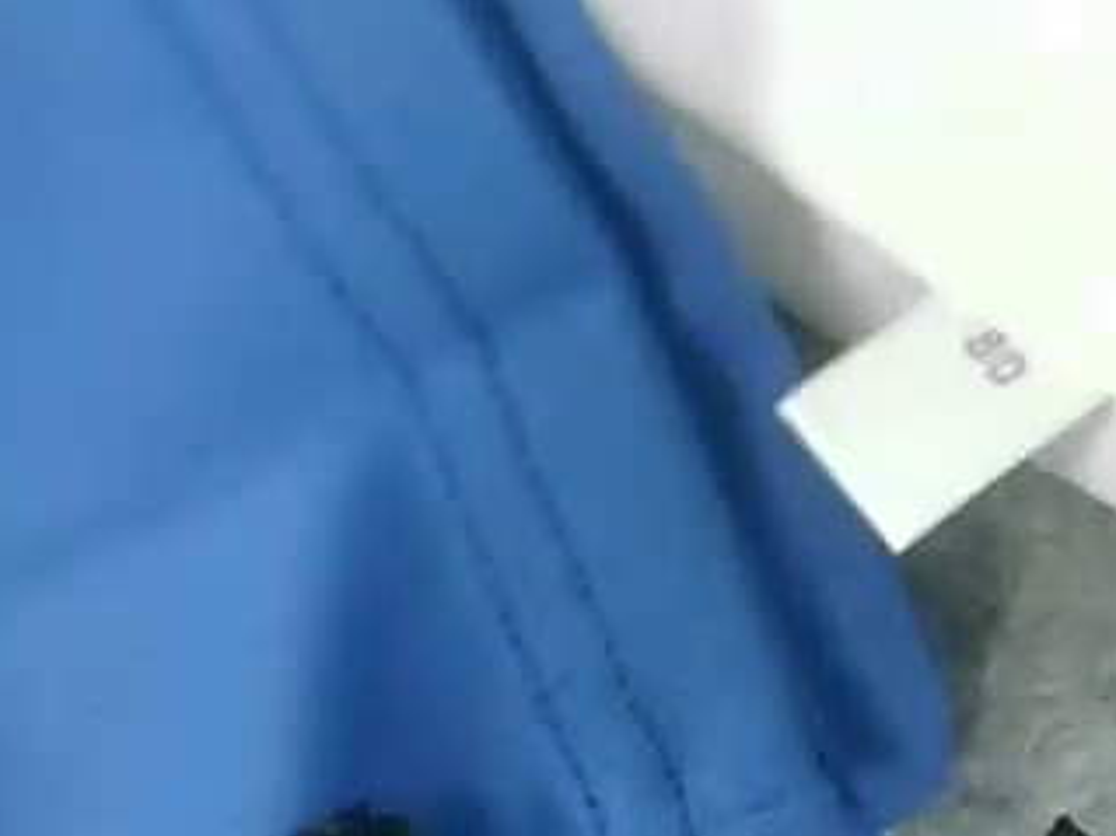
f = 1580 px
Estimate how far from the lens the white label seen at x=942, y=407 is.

12.3 centimetres

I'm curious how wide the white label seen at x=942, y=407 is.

1.8 centimetres

